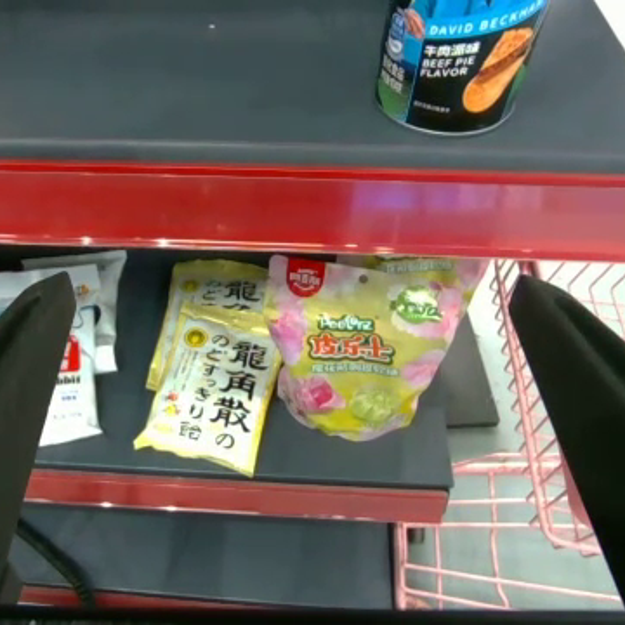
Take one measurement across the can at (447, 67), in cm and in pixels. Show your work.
True size ≈ 6.1 cm
Opposite edges: (381, 67), (525, 67)
Size in pixels = 525 - 381 = 144 px
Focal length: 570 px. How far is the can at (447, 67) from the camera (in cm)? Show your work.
Distance from the camera = focal length · true size / size in pixels = 570 · 6.1 / 144 = 24.1 cm
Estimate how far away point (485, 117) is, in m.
0.256
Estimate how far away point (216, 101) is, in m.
0.282
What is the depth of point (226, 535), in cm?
98.4
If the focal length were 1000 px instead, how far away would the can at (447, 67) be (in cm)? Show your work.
Distance from the camera = focal length · true size / size in pixels = 1000 · 6.1 / 144 = 42.4 cm
